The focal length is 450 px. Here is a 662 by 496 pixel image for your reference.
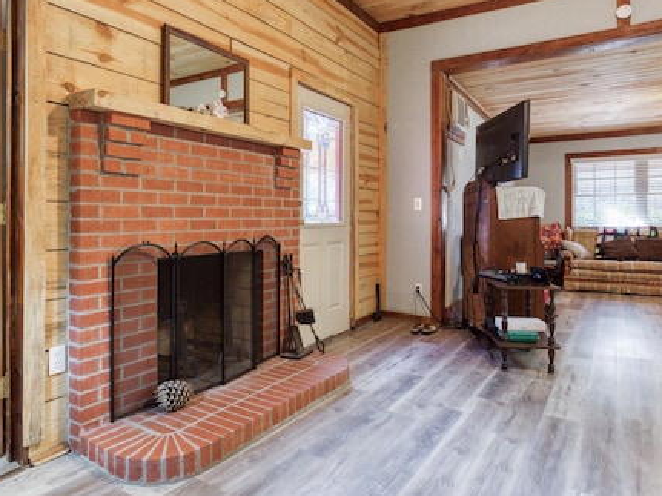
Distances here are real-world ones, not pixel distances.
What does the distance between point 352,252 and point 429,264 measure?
769mm

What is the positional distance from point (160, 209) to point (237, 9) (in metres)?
1.43

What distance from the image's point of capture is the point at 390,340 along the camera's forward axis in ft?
12.3

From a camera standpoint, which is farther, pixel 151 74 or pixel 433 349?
pixel 433 349

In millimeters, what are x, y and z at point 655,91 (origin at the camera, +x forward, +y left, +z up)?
(5679, -4064, 1977)

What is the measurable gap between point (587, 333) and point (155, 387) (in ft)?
12.2

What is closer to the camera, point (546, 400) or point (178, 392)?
point (178, 392)

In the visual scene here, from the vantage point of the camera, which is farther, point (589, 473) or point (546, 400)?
point (546, 400)

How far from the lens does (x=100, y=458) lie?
70.6 inches

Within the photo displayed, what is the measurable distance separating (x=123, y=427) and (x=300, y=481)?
787mm

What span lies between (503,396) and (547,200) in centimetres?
701

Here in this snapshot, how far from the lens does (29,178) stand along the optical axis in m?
1.75

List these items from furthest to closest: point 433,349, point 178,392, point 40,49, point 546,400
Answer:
point 433,349 > point 546,400 > point 178,392 > point 40,49

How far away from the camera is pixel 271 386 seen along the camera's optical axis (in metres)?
2.40

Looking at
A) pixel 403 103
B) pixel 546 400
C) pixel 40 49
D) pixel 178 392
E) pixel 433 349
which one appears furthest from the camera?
pixel 403 103

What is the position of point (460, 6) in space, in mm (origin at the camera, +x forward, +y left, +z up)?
(4000, -1160, 2177)

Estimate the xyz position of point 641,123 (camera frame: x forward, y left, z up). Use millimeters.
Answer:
(7525, -5139, 2077)

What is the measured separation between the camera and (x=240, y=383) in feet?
7.99

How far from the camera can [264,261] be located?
2.80m

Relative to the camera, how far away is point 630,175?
313 inches

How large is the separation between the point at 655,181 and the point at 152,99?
8.51 m

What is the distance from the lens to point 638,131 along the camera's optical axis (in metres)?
7.78

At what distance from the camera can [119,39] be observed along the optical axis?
204cm
